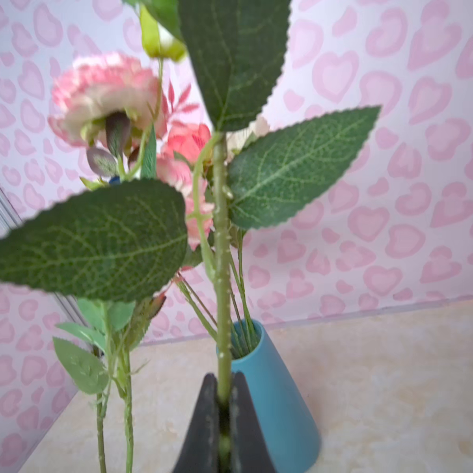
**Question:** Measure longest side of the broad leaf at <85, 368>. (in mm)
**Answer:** 50

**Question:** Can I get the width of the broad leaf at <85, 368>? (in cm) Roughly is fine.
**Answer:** 3

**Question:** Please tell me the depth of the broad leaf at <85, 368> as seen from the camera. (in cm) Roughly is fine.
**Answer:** 22

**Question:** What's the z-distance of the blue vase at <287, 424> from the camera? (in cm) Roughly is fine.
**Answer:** 35

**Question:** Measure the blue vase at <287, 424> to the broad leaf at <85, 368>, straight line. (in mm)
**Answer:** 278

